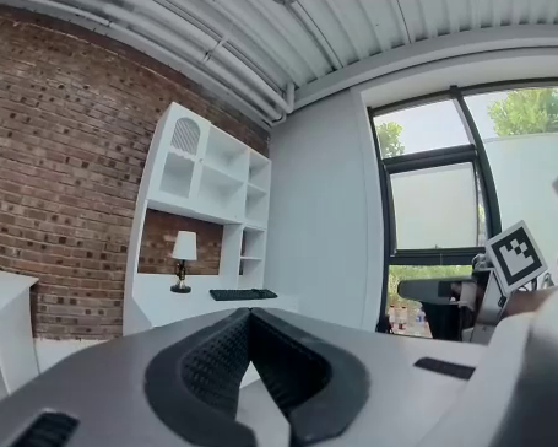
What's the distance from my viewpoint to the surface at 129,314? 2.4 ft
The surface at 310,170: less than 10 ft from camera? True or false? True
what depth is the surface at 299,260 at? 5.5 ft
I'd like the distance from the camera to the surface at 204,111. 4.7 ft
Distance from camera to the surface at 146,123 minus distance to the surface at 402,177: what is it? -1.8 ft
